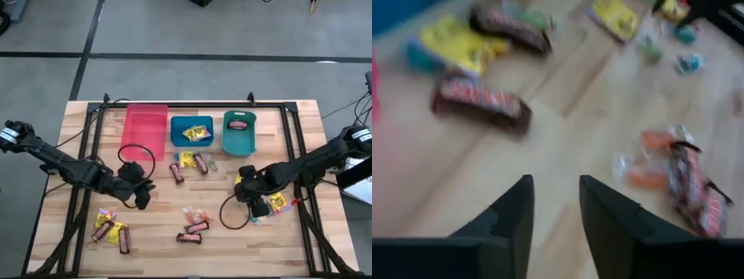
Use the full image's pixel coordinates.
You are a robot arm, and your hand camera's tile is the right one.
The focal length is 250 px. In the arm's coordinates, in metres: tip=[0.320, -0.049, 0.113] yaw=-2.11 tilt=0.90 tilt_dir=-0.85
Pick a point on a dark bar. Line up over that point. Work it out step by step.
Dark bar: pixel (482, 102)
Where the gripper would land: (496, 228)
Offset right in the image ≈ -0.026 m
Offset up in the image ≈ 0.101 m
Image right, in the arm's axes = (cos(yaw), sin(yaw)) = (cos(-2.11), sin(-2.11)) = (-0.513, -0.858)
Image up, in the arm's axes = (-sin(yaw), cos(yaw)) = (0.858, -0.513)
Move = offset right · image right + offset up · image up = -0.026 · (-0.513, -0.858) + 0.101 · (0.858, -0.513) = (0.100, -0.030) m
Target = tip + move = (0.320, -0.049) + (0.100, -0.030) = (0.420, -0.079) m
Distance to move = √(0.100² + (-0.030)²) = 0.104 m
Lined up before the move (within 0.02 m)? 0.104 ≥ 0.02, so no
